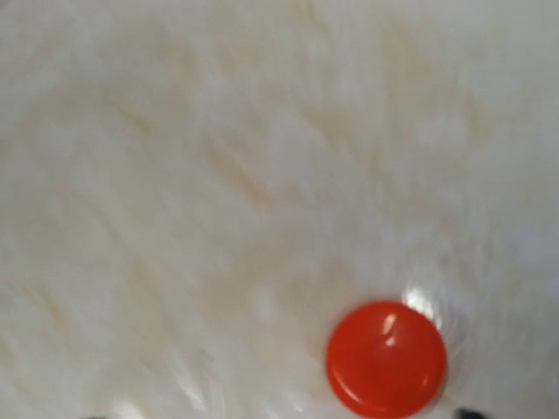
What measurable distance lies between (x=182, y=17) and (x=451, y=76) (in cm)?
20.7

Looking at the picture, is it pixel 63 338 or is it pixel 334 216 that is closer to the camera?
pixel 334 216

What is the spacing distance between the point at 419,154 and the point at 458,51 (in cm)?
6.6

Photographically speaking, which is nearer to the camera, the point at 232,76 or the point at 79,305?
the point at 79,305

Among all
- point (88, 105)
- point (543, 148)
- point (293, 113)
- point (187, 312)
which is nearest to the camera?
point (543, 148)

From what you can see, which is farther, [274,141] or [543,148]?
[274,141]

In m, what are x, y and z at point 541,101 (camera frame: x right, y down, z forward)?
(0.130, -0.053, 0.195)

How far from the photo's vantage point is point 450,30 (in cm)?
22.8

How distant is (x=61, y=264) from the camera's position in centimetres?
27.2

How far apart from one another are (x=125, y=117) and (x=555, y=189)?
10.48 inches

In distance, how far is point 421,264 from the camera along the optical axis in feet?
0.627

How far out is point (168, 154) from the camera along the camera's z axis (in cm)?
27.1

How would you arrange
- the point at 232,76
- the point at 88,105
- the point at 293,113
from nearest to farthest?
the point at 293,113, the point at 232,76, the point at 88,105

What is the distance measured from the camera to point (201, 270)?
0.232 meters

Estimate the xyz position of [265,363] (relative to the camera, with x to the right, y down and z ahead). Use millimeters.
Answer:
(-4, 71, 201)

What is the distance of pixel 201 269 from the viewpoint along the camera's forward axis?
0.232 meters

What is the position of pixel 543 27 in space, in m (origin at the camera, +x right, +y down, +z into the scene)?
(0.144, -0.098, 0.207)

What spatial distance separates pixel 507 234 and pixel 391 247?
5.2 cm

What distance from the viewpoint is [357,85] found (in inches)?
9.34

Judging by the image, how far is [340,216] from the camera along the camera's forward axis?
0.701 feet

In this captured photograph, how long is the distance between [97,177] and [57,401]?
0.476ft

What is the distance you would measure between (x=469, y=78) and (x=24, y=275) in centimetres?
30.5

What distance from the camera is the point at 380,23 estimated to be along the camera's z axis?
0.247 meters
